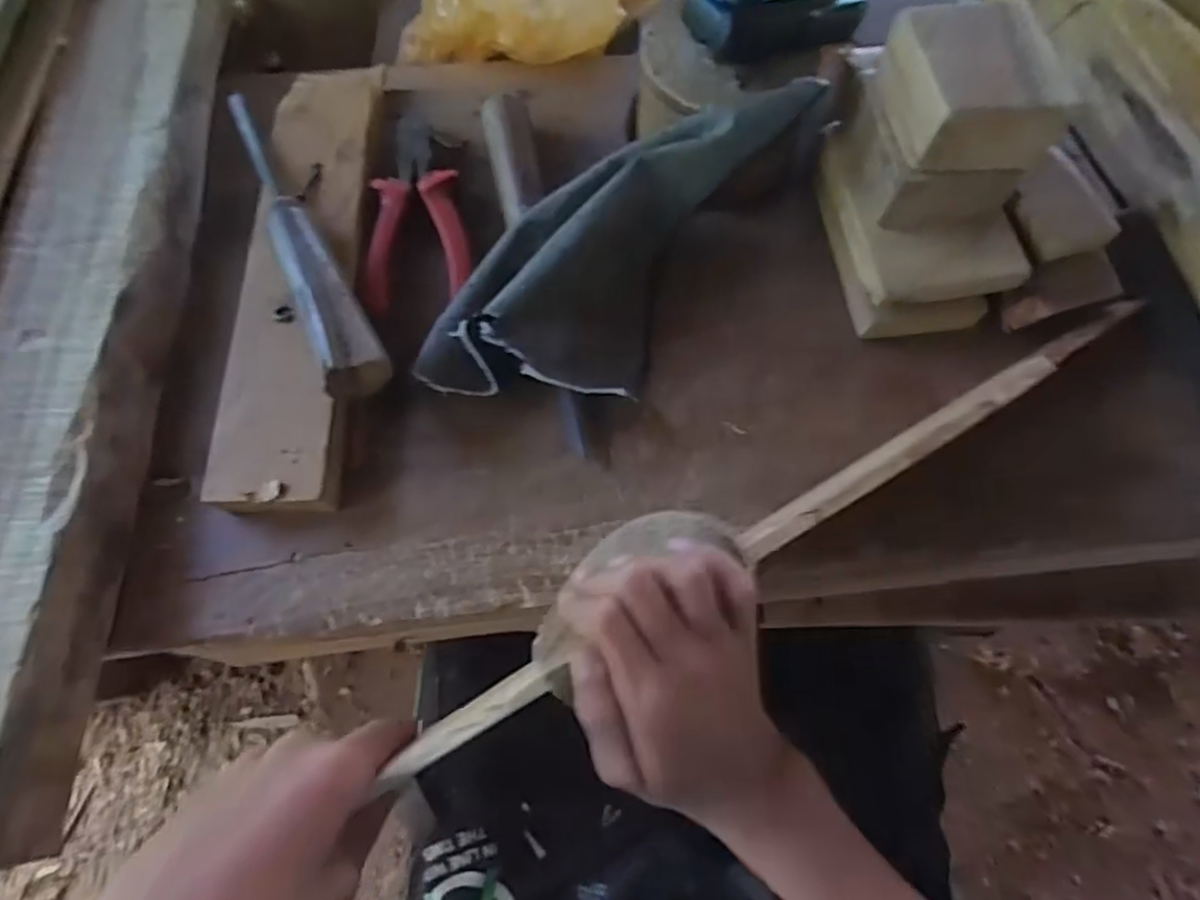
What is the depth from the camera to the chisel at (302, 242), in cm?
36.8
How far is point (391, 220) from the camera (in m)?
0.401
